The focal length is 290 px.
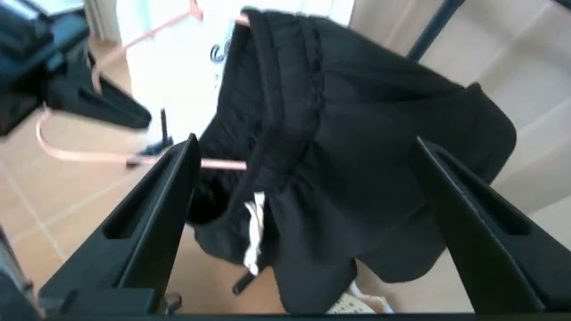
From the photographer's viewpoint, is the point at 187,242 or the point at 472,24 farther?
the point at 187,242

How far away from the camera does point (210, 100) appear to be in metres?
0.73

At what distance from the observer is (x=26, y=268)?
1.06m

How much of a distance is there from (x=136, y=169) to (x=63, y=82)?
1269 mm

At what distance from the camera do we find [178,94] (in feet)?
2.34

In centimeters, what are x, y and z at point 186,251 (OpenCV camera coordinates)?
(-40.1, 38.0, 121.8)

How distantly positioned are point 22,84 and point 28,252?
1.24 metres

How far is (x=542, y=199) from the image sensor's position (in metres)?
0.57

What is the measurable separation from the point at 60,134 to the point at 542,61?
1759mm

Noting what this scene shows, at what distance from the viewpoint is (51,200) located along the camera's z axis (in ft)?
3.99

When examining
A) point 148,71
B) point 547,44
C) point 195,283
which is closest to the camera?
point 547,44

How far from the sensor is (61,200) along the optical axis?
48.21 inches

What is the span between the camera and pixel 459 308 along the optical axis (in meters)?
0.89

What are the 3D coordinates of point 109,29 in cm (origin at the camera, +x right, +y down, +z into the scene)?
(-86.3, -65.2, 143.9)

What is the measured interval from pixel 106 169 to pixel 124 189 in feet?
0.47

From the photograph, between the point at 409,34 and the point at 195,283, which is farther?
the point at 195,283

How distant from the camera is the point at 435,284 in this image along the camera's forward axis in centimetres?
91.0

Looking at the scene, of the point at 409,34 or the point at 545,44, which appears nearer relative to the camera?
the point at 545,44

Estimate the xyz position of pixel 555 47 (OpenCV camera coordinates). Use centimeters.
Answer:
(43.6, -18.0, 46.1)

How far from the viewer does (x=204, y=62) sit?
0.65 metres

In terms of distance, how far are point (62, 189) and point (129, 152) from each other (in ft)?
1.03

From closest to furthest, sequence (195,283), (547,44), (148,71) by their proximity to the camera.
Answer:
(547,44) < (148,71) < (195,283)

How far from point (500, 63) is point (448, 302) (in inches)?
29.80
